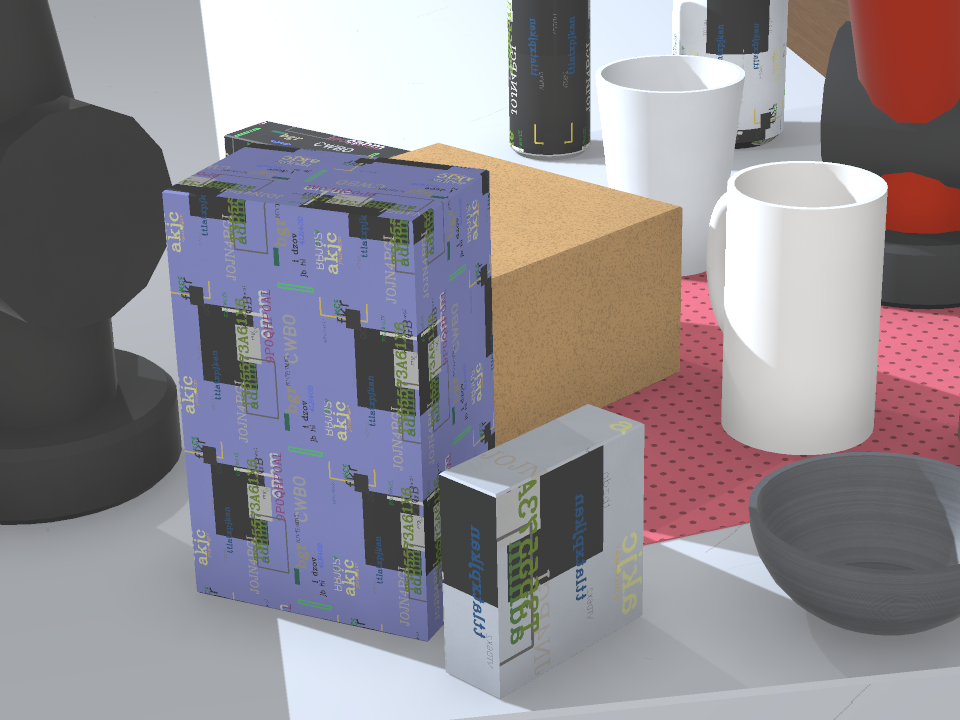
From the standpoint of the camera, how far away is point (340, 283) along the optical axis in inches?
27.97

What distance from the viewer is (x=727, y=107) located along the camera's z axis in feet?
3.506

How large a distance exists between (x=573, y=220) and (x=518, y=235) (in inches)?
1.27

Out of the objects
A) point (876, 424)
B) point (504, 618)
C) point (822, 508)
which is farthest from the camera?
point (876, 424)

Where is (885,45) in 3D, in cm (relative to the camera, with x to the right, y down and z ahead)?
(19.8, -15.3, 98.3)

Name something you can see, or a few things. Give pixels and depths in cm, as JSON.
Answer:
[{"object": "box", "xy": [329, 375], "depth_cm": 72.7}, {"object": "cup", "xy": [672, 135], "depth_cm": 106.3}]

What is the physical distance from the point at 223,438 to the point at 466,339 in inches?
3.91

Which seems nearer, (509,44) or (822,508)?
(822,508)

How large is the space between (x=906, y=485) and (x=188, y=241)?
29.7cm

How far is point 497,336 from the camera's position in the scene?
0.876 meters

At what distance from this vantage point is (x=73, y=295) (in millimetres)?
827

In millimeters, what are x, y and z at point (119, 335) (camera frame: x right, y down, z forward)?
(-187, -13, 1045)

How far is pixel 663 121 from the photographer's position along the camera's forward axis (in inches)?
41.74

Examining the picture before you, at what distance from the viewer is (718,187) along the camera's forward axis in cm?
109.0

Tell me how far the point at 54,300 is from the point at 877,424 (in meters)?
0.373

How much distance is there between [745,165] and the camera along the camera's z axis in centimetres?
129.0

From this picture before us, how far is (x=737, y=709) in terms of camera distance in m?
0.720
